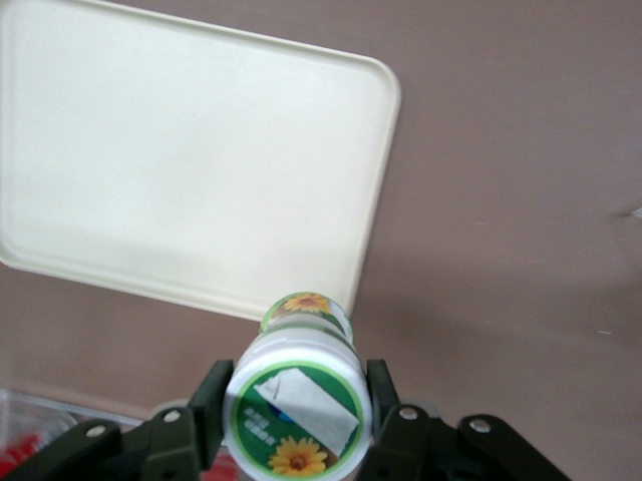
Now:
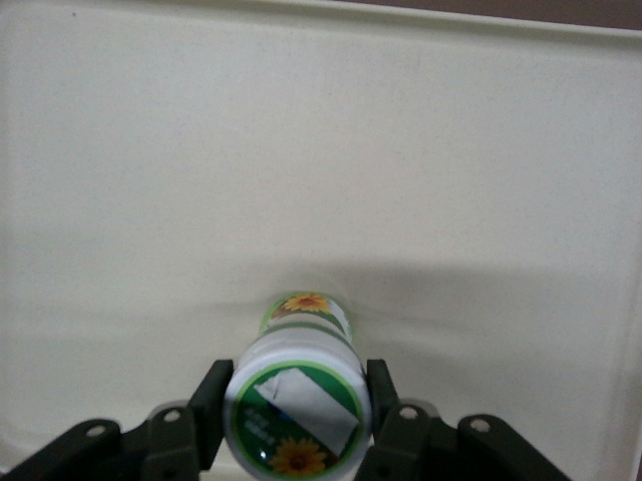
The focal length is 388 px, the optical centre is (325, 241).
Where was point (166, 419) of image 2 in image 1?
on the gripper
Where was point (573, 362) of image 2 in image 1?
[327, 245]
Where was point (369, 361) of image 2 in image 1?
on the gripper
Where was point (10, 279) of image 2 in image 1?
[14, 160]
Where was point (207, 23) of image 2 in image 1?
[128, 24]
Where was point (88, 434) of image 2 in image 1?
on the gripper
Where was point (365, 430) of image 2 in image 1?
moved
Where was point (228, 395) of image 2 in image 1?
on the gripper
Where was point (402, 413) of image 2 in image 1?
on the gripper
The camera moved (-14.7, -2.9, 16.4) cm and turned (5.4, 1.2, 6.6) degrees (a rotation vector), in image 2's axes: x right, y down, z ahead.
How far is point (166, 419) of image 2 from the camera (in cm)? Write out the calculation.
In image 1: it moves with the camera, so can't triangulate
Depth ≈ 10.3 cm
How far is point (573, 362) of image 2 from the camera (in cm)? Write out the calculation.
In image 1: (327, 245)
Lens distortion: small
Corrected for the turn = (327, 245) rotated by (-5.4, -1.2, -6.6) degrees = (321, 282)
Parallax in x = 321 - 573 = -252 px
Pixels from centre = 321 - 325 = -4 px
Depth = (focal length * move right - pixels from centre * move ahead) / parallax = (388 * (-14.7) - (-4) * 16.4) / (-252) = (-5703.6 - (-65.6)) / (-252) = -5638 / (-252) = 22.4 cm
